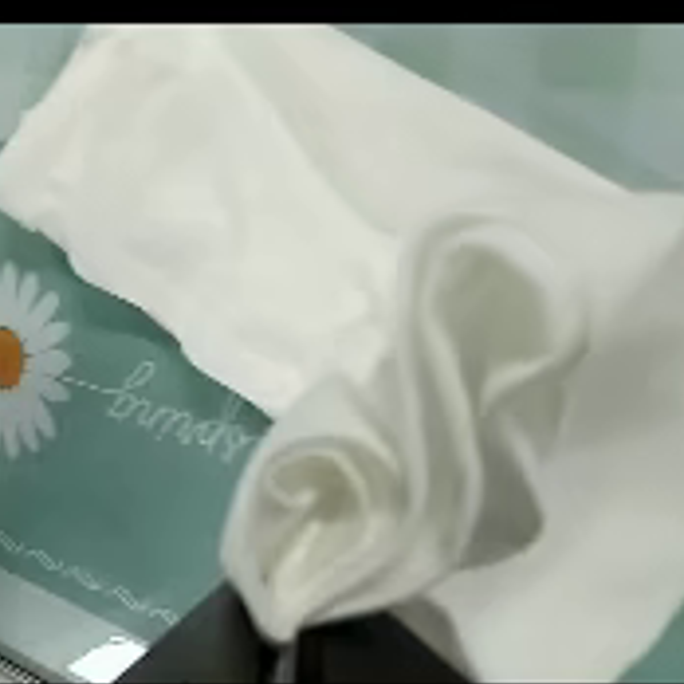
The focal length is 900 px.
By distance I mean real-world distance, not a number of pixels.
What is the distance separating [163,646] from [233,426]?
1.111 ft

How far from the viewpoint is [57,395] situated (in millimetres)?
557

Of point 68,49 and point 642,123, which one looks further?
point 68,49

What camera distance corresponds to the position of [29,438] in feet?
1.871

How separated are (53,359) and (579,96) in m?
0.343

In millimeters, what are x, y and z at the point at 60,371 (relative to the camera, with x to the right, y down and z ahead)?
(-175, 18, 551)

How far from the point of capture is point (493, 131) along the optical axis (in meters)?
0.398

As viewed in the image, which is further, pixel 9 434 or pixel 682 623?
pixel 9 434

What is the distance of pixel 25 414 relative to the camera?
0.574 metres

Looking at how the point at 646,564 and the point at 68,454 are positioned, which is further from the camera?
the point at 68,454

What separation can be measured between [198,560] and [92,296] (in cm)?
17.3

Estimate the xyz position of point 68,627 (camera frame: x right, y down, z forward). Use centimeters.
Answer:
(-16.8, 17.6, 53.5)

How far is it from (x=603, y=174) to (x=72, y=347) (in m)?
0.324

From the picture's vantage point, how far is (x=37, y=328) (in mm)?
563

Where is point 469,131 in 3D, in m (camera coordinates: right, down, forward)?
(0.055, -0.090, 0.400)

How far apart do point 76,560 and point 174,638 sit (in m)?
0.425

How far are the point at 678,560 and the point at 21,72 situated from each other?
489mm

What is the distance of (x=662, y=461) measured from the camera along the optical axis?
1.163 ft

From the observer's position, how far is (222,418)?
0.481 m

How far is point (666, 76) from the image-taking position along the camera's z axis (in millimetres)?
377

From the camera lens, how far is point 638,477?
0.355 metres
